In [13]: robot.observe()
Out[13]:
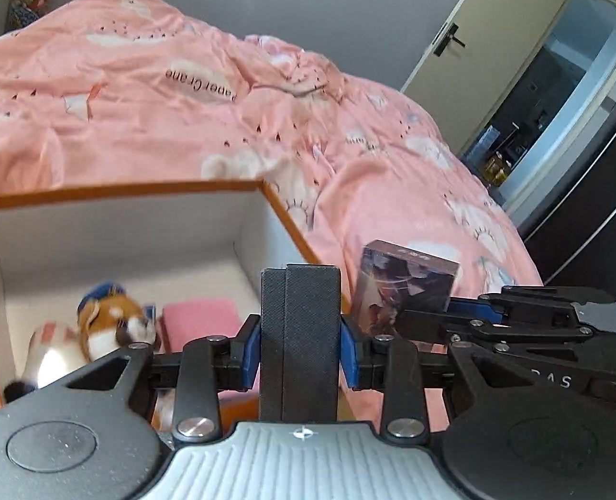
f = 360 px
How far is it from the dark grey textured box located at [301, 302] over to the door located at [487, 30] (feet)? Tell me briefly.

About 8.0 feet.

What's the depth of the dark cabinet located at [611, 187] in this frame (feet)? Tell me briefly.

4.2 feet, roughly.

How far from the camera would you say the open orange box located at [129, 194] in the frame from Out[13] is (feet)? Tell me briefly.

Its depth is about 1.0 feet.

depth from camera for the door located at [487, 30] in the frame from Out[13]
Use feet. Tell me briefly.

Looks like 5.8 feet.

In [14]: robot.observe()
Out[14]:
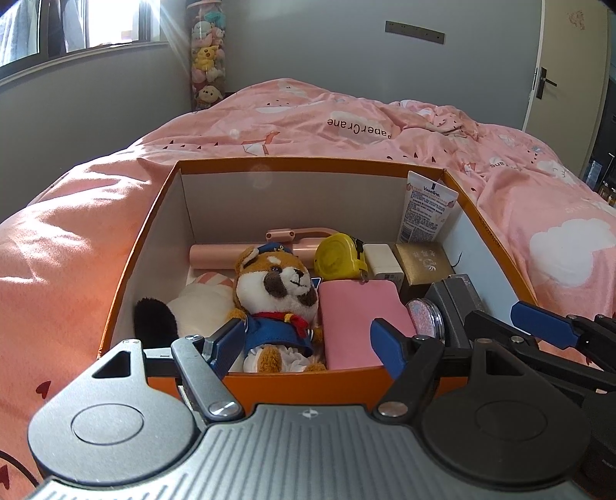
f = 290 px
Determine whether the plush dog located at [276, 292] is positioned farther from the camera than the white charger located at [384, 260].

nope

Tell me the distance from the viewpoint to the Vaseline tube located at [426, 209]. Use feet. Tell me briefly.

1.0 feet or so.

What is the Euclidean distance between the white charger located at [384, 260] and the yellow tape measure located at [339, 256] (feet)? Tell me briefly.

I'd say 0.2 feet.

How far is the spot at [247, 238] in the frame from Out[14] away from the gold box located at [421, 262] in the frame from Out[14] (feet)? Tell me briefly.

That's roughly 0.6 feet.

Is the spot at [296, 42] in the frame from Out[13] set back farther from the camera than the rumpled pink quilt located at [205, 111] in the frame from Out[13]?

yep

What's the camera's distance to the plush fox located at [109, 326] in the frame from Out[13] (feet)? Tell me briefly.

About 0.8 feet from the camera.

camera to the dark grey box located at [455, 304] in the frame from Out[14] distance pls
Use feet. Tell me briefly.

Its depth is about 0.7 feet.

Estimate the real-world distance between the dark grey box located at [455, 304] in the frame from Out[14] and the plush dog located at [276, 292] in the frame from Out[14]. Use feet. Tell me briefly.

About 0.5 feet, straight-line.

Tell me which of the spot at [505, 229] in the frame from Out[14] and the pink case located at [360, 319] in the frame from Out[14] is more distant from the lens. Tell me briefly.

The spot at [505, 229] in the frame from Out[14] is the farther one.

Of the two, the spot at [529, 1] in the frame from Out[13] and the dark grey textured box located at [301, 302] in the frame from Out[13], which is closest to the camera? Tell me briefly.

The dark grey textured box located at [301, 302] in the frame from Out[13] is closest.

